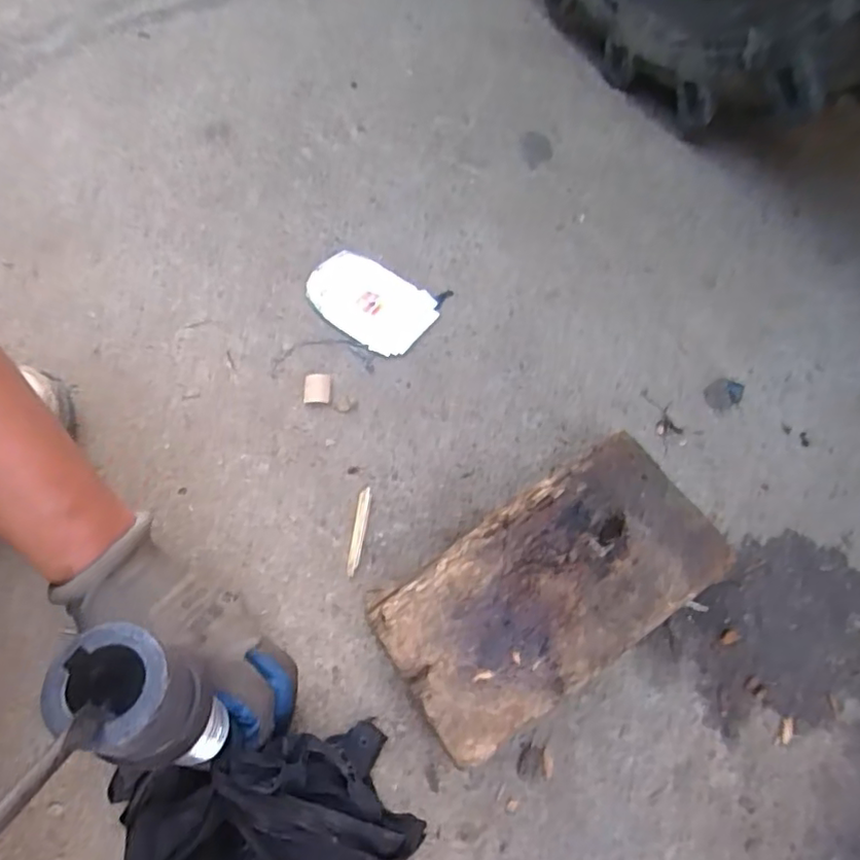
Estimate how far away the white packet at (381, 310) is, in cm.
52.7
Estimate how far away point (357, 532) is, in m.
0.450
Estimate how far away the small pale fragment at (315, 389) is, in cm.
49.6
